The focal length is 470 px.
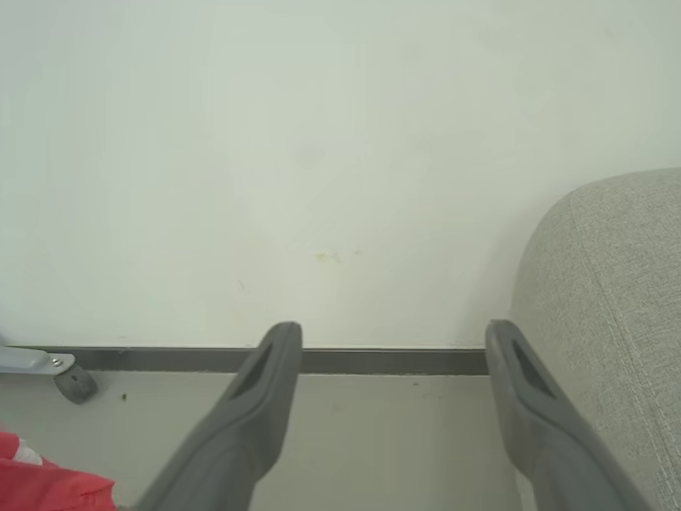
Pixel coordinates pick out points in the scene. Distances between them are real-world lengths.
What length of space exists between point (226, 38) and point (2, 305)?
0.601m

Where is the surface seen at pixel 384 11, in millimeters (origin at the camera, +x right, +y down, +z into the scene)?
(43, -225, 462)

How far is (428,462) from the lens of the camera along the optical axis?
55.3 centimetres

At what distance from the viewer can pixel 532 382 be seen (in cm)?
8.4

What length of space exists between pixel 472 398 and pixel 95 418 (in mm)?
574

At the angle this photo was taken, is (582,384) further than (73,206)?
No

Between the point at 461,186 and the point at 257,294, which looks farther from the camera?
the point at 257,294

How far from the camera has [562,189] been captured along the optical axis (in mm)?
496

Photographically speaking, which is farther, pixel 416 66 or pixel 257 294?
pixel 257 294

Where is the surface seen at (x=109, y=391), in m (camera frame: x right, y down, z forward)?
(-0.373, 0.221, 0.788)

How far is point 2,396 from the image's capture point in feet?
2.695

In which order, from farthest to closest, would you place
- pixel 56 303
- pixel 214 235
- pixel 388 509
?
pixel 56 303 > pixel 214 235 > pixel 388 509

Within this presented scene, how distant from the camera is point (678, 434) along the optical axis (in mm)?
179

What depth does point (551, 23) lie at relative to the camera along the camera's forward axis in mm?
426

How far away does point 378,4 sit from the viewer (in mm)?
460

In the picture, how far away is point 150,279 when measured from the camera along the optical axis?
2.333 ft

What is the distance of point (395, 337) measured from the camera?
663mm

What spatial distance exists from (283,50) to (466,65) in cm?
18.1

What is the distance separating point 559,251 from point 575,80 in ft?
0.629

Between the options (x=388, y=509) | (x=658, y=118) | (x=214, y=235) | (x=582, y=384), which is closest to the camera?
(x=582, y=384)

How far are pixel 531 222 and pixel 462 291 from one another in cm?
12.7

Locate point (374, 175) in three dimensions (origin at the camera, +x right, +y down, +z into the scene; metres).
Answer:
(0.040, -0.090, 0.546)

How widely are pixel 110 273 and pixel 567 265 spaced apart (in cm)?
63.1
